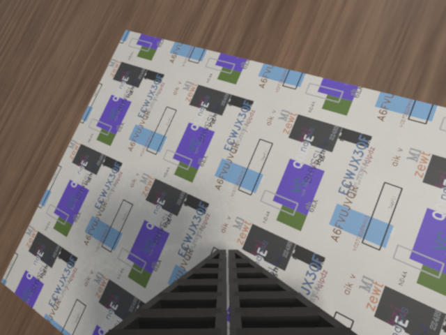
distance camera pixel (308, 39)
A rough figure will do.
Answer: 15 cm or so.
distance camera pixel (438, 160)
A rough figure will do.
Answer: 12 cm or so.
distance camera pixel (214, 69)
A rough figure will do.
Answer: 17 cm or so.
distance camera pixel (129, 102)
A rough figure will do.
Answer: 18 cm or so.
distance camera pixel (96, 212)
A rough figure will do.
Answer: 17 cm or so.
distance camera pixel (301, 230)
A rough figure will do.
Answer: 13 cm or so.
